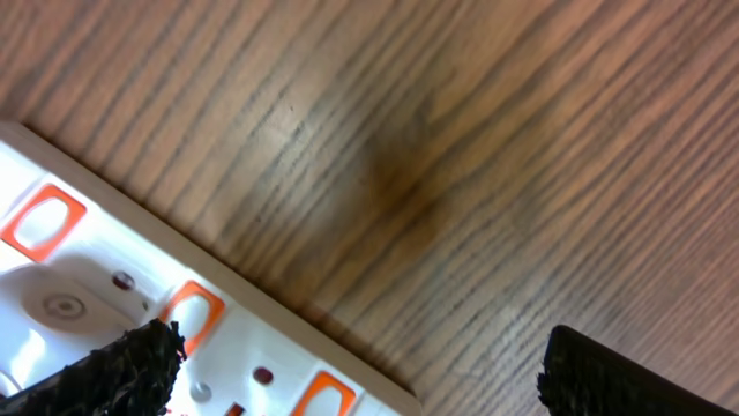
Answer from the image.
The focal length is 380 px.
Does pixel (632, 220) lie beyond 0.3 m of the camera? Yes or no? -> No.
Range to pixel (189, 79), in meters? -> 0.135 m.
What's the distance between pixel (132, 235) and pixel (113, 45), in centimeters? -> 7.0 cm.
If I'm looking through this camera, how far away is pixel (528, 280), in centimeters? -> 14.6 cm.
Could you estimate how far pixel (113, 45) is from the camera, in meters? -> 0.134 m.
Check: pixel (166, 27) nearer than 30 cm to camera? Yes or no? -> Yes.
